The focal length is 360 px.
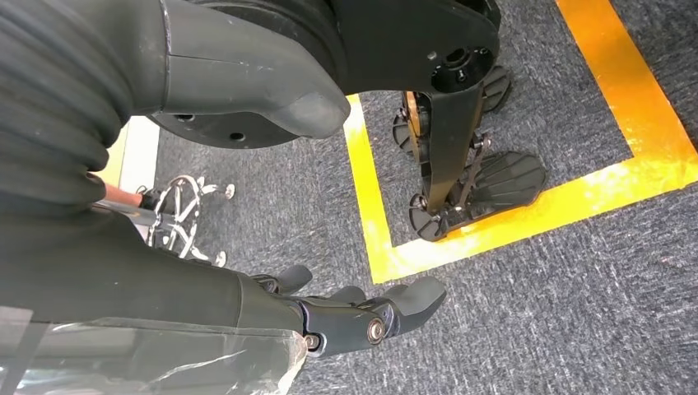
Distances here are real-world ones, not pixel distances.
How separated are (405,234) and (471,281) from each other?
18.0 cm

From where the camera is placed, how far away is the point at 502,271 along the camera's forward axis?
0.646m

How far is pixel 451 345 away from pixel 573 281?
0.804 ft

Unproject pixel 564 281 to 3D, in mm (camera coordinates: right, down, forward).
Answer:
(357, 130, 580)

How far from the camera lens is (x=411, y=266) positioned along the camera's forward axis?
77.0cm

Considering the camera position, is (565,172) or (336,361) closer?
(565,172)

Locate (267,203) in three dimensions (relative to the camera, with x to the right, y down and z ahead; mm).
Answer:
(-258, 5, 1145)

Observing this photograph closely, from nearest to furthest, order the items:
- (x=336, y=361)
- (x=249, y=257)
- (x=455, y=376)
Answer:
(x=455, y=376)
(x=336, y=361)
(x=249, y=257)

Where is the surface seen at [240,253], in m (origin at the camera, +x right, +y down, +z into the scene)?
(-0.357, 0.172, 1.182)

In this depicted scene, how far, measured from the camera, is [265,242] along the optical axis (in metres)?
1.111

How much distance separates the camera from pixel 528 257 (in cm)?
62.4

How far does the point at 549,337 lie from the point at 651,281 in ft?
0.552

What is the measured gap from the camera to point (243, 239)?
1.189 m

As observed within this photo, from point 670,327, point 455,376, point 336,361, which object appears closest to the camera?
point 670,327

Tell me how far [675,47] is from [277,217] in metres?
0.958

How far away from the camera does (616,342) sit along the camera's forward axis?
521 millimetres

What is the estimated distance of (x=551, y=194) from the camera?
0.623m

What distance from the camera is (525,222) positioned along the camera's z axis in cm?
64.0

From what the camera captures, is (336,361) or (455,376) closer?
(455,376)

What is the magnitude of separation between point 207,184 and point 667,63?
4.582ft

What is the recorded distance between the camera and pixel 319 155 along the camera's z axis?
3.420 ft

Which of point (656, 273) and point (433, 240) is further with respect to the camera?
point (433, 240)

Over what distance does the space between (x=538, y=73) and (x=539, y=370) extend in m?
0.541
